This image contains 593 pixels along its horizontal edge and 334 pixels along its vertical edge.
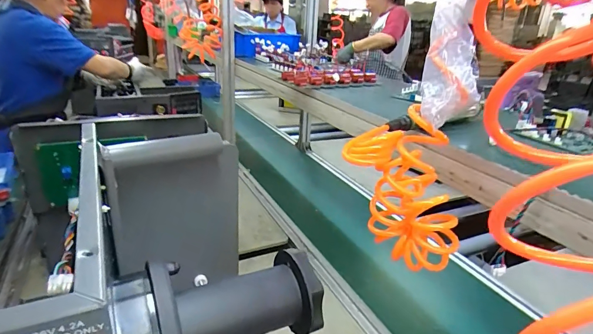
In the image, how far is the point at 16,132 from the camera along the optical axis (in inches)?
17.69

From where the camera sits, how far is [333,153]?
1527mm

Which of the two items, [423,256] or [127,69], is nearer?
[423,256]

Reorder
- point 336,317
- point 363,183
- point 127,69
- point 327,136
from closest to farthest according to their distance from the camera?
point 336,317
point 363,183
point 127,69
point 327,136

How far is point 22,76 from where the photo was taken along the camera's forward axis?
4.560ft

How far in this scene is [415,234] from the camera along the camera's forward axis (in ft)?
1.58

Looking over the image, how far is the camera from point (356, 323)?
0.73 metres

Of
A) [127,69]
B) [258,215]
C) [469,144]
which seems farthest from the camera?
[127,69]

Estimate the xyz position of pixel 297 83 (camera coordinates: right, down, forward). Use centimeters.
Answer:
(0.2, -19.3, 85.8)

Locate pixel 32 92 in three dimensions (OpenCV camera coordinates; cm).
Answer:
(-99.7, -28.3, 139.6)

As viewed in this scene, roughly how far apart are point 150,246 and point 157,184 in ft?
0.26

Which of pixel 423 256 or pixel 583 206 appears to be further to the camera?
pixel 423 256

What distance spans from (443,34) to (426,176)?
0.545 feet

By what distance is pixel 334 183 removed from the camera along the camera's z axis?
141.8 centimetres

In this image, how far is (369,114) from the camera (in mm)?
685

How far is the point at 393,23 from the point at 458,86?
1637mm

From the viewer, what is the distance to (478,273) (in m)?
0.89

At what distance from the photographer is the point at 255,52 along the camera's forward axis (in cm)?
132.4

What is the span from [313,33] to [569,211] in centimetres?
114.4

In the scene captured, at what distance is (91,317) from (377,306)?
717 mm

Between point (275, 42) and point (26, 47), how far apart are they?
92.9 cm

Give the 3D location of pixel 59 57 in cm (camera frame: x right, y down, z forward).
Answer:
(-89.9, -41.3, 140.3)

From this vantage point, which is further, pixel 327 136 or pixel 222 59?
pixel 327 136
